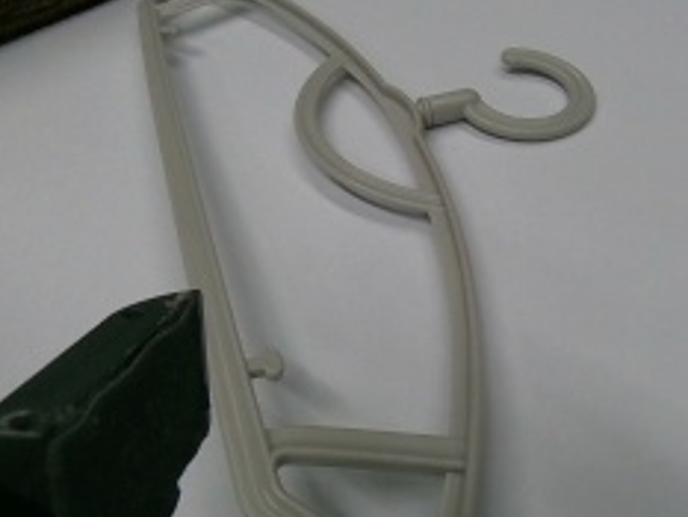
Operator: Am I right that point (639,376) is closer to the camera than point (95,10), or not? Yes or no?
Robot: yes
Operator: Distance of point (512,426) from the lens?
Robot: Point (512,426) has a depth from the camera of 7.0 in.
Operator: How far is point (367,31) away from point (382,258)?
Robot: Measured in 3D, the distance from point (367,31) to point (382,258) is 6.7 in.
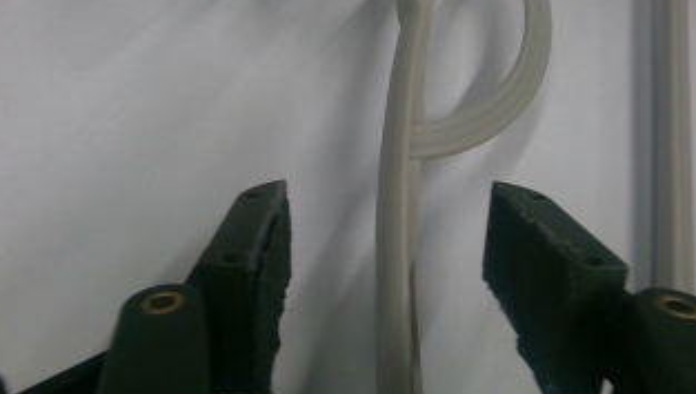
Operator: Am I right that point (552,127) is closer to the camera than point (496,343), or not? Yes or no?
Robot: no
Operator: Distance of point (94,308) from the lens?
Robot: Point (94,308) has a depth from the camera of 4.6 in.
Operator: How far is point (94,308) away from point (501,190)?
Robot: Measured in 3D, the distance from point (94,308) to point (501,190) is 3.9 in.
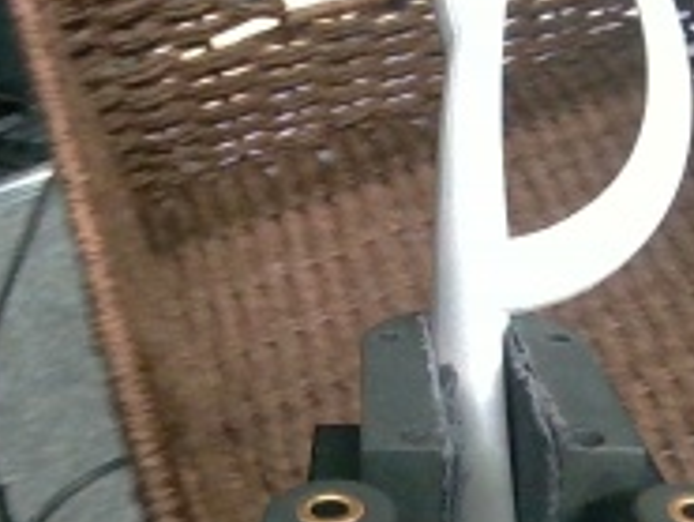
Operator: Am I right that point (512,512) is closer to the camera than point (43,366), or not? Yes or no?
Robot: yes
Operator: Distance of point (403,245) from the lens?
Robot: Point (403,245) has a depth from the camera of 13.0 in.
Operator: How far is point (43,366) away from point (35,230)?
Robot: Measured in 3D, the distance from point (43,366) to point (35,230) is 9.2 in.
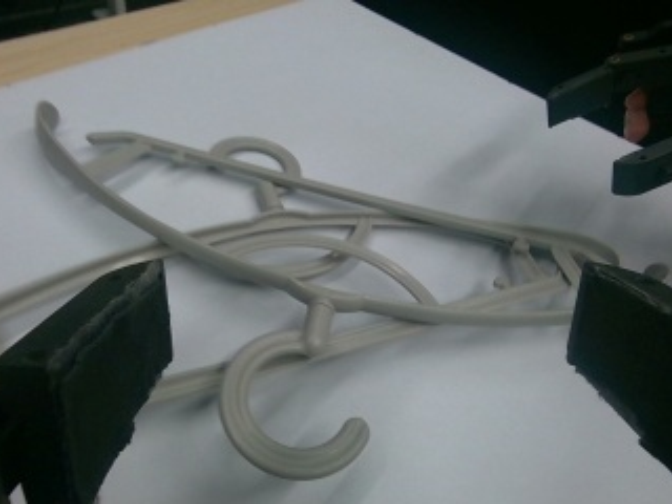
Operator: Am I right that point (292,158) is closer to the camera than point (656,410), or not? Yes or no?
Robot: no
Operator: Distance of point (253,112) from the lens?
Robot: Point (253,112) has a depth from the camera of 14.4 in.
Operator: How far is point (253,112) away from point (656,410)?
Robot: Measured in 3D, the distance from point (253,112) to point (656,410) is 13.5 in.
